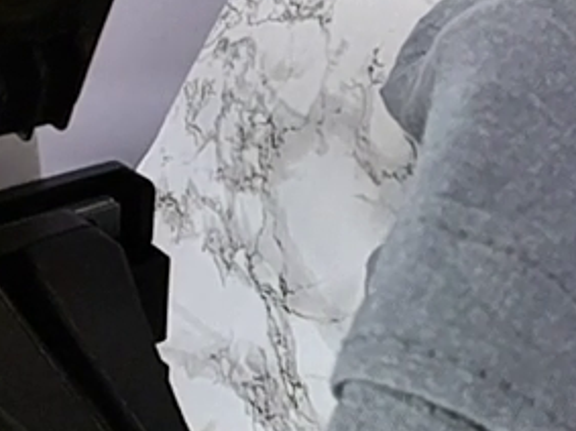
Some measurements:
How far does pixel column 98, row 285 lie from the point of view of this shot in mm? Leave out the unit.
130
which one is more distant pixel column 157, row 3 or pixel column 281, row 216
pixel column 157, row 3
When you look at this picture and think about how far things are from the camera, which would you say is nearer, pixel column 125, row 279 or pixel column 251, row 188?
pixel column 125, row 279
